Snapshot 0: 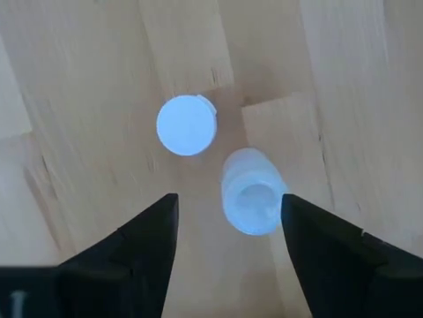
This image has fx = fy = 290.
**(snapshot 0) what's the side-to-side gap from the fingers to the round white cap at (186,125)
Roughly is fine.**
left by 2 centimeters

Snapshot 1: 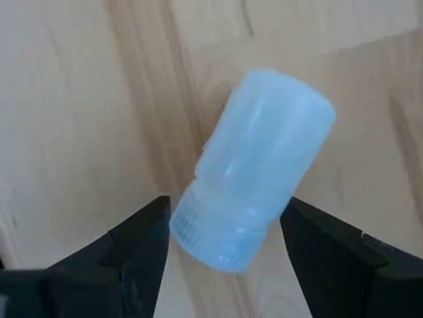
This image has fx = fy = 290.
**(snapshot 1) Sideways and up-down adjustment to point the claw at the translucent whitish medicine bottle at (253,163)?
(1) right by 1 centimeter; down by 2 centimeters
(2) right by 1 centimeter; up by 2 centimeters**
(2) right by 1 centimeter; up by 2 centimeters

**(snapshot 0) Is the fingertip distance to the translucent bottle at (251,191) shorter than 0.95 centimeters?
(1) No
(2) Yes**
(1) No

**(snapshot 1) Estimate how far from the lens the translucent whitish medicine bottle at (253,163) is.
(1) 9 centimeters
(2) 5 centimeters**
(1) 9 centimeters

